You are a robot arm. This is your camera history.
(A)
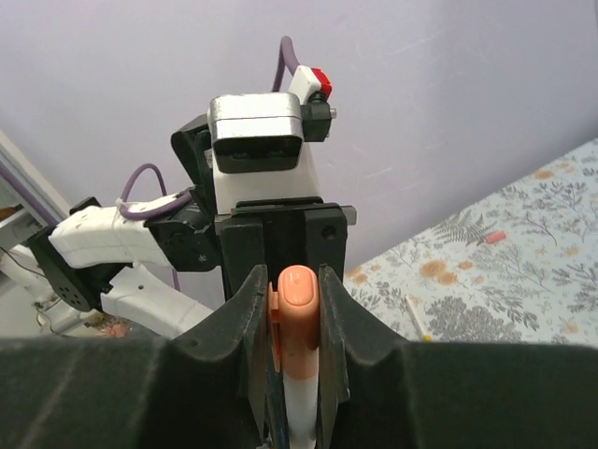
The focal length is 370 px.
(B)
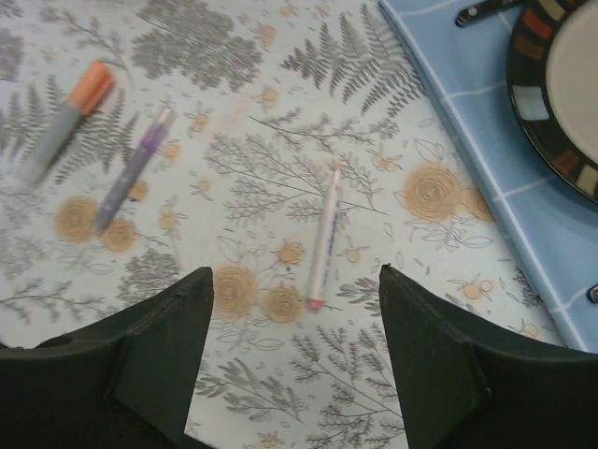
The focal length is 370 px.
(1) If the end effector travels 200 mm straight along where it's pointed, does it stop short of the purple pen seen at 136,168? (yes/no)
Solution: no
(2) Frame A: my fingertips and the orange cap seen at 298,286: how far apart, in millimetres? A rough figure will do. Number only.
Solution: 32
